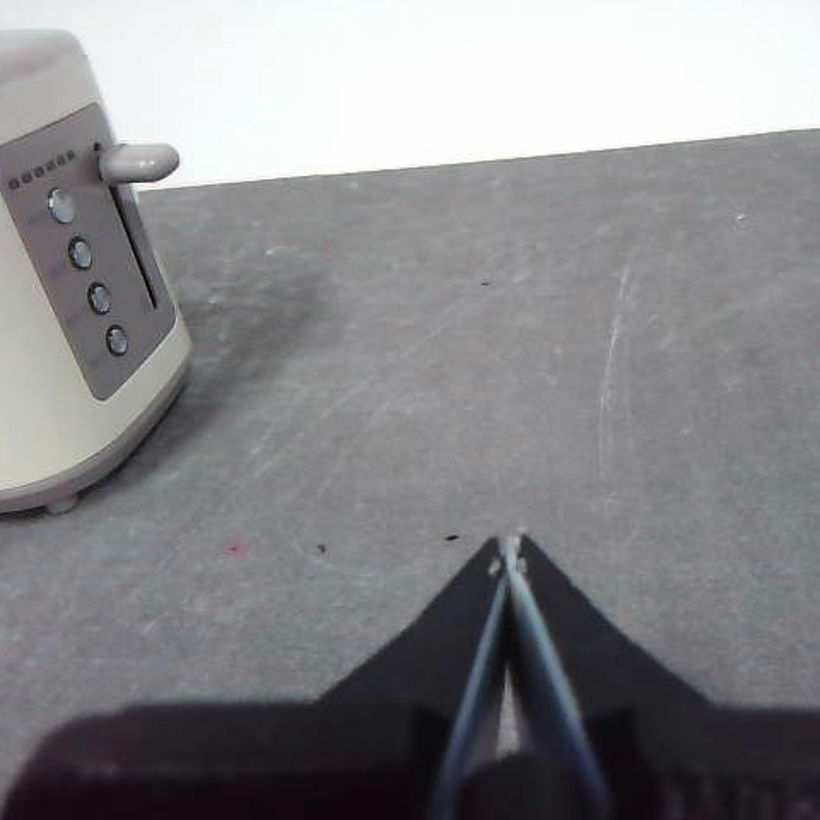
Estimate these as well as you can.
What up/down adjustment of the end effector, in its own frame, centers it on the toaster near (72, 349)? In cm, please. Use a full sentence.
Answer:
The TCP, moving up or down in the gripper's frame to center on the toaster near (72, 349), needs to go 2.2 cm down.
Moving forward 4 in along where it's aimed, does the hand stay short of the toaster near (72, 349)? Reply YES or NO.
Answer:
YES
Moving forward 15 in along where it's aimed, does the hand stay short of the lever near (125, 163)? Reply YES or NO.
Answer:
NO
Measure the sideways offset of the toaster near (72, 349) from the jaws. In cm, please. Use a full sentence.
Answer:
The left/right gap between the gripper fingers and the toaster near (72, 349) measures 18.1 cm left.
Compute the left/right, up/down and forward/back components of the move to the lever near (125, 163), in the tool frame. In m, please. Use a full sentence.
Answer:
In the gripper's frame, the offset from the fingertips to the lever near (125, 163) is 0.163 m left, 0.050 m up and 0.241 m forward.
